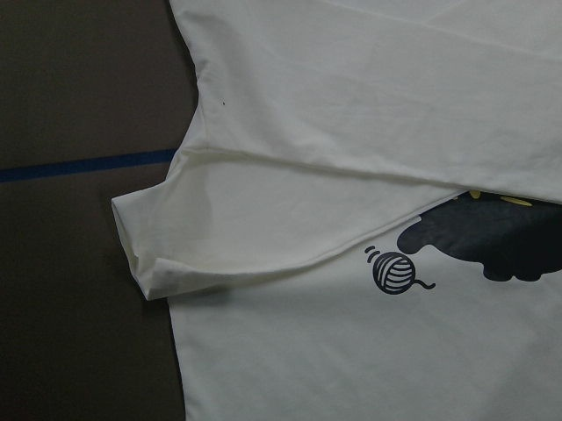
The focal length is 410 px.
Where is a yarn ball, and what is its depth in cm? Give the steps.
Location: (394, 272)
Endpoints: (394, 252), (394, 294)
Size in the image = 294 − 252 = 42 px
Real size ≈ 3.1 cm
Distance = focal length × real size ÷ size in the image = 410 × 3.1 ÷ 42 = 30.3 cm
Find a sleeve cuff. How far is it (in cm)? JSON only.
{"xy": [140, 263], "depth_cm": 28.9}
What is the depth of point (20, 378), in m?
0.27
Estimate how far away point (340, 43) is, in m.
0.34
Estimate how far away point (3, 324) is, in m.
0.28
